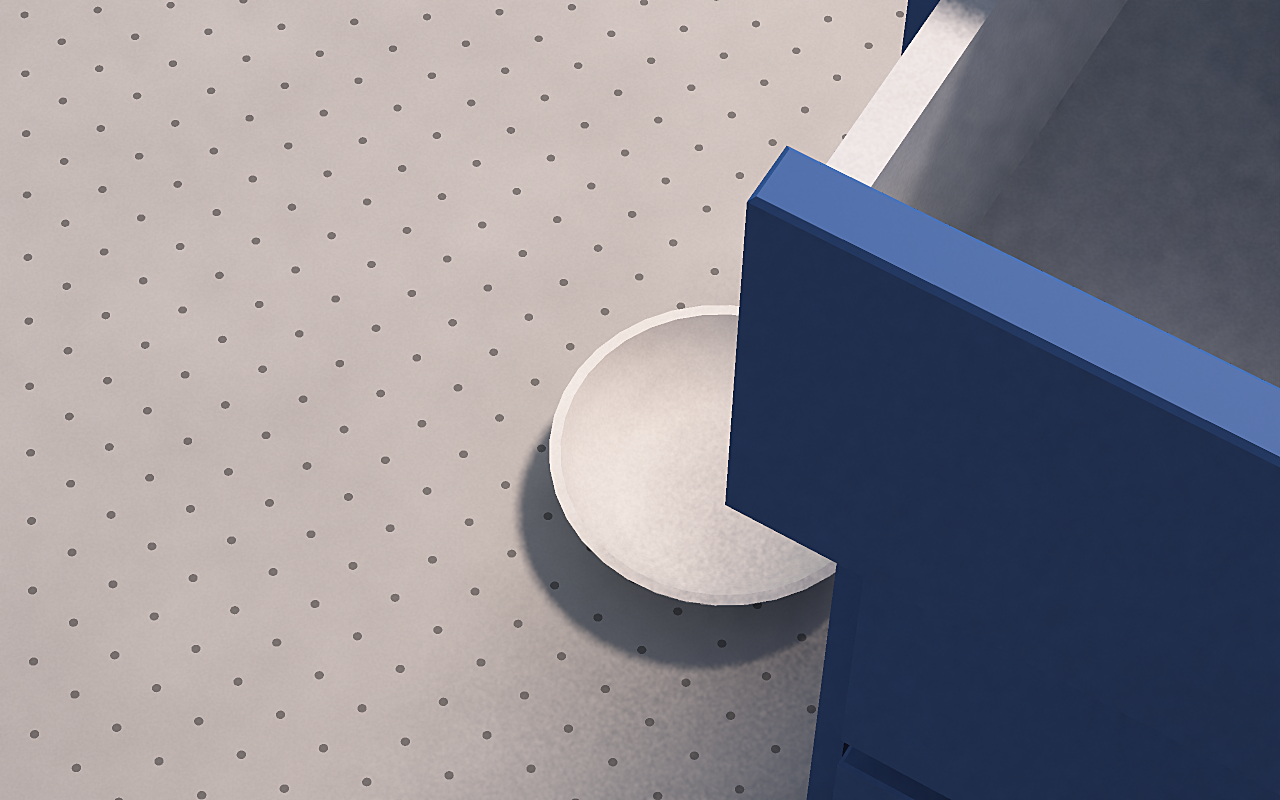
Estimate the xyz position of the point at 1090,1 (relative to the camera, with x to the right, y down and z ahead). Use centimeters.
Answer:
(8.0, -7.0, 65.9)

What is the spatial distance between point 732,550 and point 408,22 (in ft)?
0.653

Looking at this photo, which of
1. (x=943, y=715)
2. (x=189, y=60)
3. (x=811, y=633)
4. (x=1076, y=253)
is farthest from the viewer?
(x=189, y=60)

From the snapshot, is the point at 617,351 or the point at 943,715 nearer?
the point at 943,715

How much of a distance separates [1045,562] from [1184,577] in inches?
1.07

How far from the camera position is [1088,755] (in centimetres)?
78.1

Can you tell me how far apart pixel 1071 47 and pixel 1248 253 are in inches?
1.90

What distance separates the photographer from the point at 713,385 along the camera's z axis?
1.013 metres

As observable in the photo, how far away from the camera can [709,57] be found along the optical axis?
1.078 metres

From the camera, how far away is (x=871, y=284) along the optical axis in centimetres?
55.3

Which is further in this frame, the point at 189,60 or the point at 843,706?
the point at 189,60

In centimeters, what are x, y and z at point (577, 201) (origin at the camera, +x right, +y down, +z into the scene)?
(-1.8, -5.6, 105.2)

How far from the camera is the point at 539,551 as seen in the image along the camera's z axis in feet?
3.258

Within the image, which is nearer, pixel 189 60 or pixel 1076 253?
pixel 1076 253

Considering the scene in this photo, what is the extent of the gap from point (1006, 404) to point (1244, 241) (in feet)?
0.387

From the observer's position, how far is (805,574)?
972mm

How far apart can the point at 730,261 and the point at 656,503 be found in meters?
0.083

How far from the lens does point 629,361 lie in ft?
3.296

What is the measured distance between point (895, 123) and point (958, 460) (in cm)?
5.4

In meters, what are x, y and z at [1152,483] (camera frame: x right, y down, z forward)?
(0.076, 0.012, 0.554)

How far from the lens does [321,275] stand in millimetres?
1037

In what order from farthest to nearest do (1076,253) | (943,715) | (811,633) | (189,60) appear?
(189,60)
(811,633)
(943,715)
(1076,253)

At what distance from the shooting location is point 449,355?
1.024 meters
